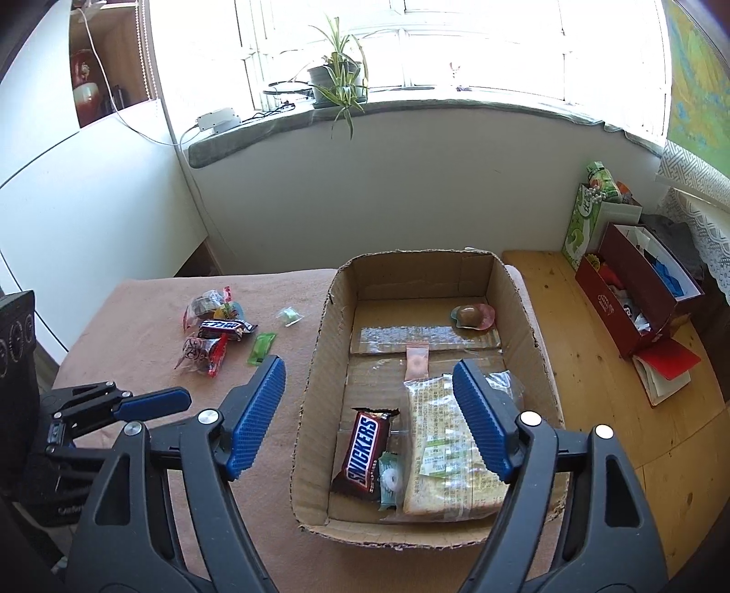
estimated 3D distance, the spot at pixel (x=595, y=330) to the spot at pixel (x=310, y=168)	837mm
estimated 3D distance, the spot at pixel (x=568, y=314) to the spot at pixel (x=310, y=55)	1521mm
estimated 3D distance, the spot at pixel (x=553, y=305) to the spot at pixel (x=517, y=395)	558mm
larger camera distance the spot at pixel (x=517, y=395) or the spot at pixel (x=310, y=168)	the spot at pixel (x=310, y=168)
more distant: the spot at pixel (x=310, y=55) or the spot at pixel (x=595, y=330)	the spot at pixel (x=310, y=55)
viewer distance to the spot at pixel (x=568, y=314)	569mm
